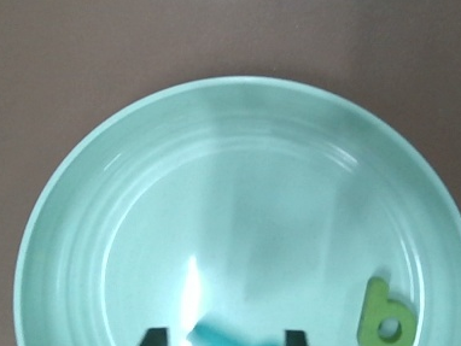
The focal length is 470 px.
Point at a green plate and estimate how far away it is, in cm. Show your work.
Pixel: (244, 204)
Edge pixels: (17, 339), (456, 210)
Span in pixels = √((456 − 17)² + (339 − 210)²) = 458 px
True span ≈ 19.3 cm
Depth = focal length × true span / span in pixels = 470 × 19.3 / 458 = 19.8 cm
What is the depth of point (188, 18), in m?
0.21
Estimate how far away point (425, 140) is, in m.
0.21
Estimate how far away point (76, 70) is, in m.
0.22
